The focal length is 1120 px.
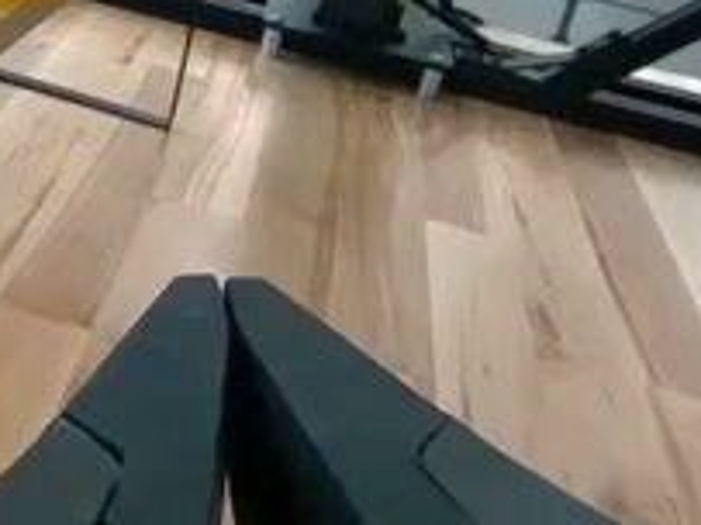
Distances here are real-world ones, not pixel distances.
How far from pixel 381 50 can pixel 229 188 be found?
23.1cm

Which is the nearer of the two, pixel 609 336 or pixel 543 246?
pixel 609 336

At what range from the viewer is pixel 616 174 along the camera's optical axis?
710 millimetres

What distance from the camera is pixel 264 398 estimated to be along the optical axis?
0.278 feet

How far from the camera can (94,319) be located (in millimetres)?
421

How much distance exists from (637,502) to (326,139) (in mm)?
282

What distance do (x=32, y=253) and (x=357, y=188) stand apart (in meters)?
0.199

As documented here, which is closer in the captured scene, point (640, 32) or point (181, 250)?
point (181, 250)

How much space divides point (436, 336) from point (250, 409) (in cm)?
40.2

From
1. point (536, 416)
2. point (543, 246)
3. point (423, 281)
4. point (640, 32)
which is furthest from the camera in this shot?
point (640, 32)

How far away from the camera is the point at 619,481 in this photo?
435mm

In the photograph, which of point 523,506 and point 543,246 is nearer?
point 523,506

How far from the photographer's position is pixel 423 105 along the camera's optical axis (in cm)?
73.2

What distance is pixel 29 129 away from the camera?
0.547m

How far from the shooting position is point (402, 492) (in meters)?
0.068

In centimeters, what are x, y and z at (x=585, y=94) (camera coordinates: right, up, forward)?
(15.0, 11.2, 77.0)

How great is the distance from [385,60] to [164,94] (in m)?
0.176

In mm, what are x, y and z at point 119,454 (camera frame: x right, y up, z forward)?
(-14, -12, 69)

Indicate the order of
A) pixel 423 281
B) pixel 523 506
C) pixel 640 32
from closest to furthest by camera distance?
pixel 523 506, pixel 423 281, pixel 640 32

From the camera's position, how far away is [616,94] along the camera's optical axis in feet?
2.567

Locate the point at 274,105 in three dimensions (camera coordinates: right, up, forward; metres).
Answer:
(-0.046, 0.093, 0.664)

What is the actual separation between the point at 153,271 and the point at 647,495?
0.661 ft

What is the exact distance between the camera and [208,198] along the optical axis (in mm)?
534
